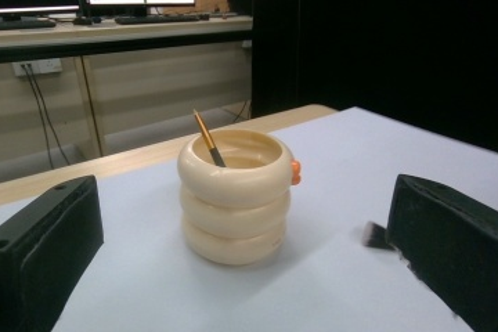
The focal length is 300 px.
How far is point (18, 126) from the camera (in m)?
1.246
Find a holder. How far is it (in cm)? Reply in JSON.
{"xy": [235, 195], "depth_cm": 22.7}
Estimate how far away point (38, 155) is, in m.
1.401
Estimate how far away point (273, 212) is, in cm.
24.8
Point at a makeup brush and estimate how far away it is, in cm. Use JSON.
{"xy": [375, 234], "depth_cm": 28.7}
